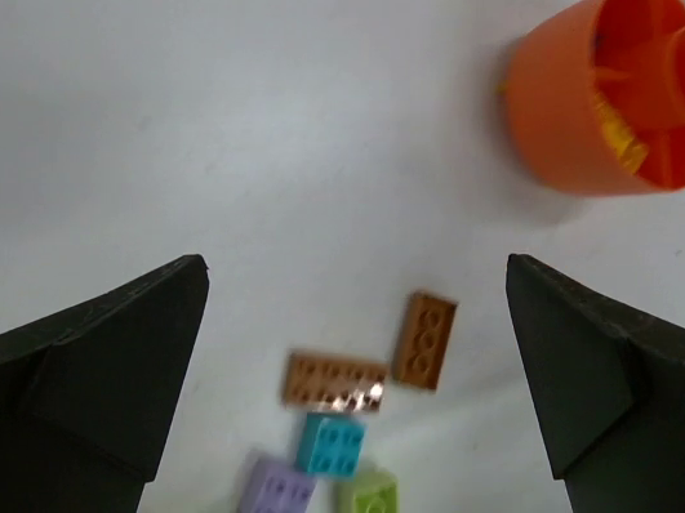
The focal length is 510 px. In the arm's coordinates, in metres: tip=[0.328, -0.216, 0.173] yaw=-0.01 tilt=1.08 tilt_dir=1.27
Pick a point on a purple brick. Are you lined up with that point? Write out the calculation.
Purple brick: at (279, 487)
Going straight down, the gripper lands at: (230, 267)
Error right in the picture: about 0.027 m
Error up in the picture: about -0.123 m
Picture right, in the arm's axes = (cos(yaw), sin(yaw)) = (cos(-0.01), sin(-0.01)) = (1.000, -0.010)
Picture up, in the arm's axes = (-sin(yaw), cos(yaw)) = (0.010, 1.000)
Move = error right * picture right + error up * picture up = 0.027 * (1.000, -0.010) + (-0.123) * (0.010, 1.000) = (0.026, -0.123) m
New position = tip + move = (0.328, -0.216) + (0.026, -0.123) = (0.354, -0.339) m
Length of the move = sqrt(0.026^2 + (-0.123)^2) = 0.126 m
Lined up (within 0.02 m)? 0.126 >= 0.02, so no
